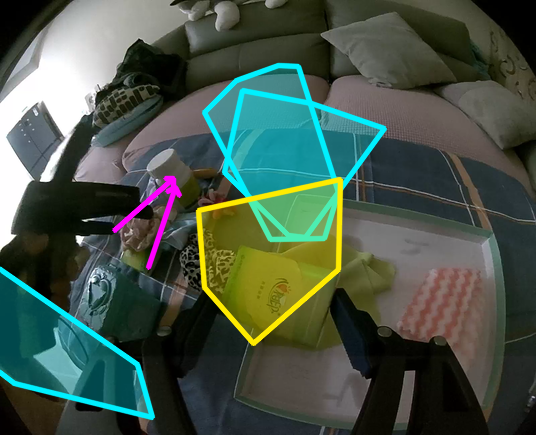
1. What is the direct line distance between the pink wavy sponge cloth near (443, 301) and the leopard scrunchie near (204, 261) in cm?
25.5
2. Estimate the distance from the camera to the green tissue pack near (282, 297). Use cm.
10.6
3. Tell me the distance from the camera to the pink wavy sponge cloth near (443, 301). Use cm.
13.9
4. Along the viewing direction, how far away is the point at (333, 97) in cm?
50.4
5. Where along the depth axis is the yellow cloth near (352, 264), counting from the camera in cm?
19.4
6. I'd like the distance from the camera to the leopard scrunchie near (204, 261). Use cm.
22.2
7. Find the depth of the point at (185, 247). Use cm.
23.8
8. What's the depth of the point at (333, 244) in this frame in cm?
22.2
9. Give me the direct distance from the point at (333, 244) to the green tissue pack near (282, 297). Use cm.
13.4
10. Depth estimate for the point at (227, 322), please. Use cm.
20.3
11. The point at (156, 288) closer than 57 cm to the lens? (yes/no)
yes
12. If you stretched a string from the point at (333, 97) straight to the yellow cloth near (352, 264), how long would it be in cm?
55.7
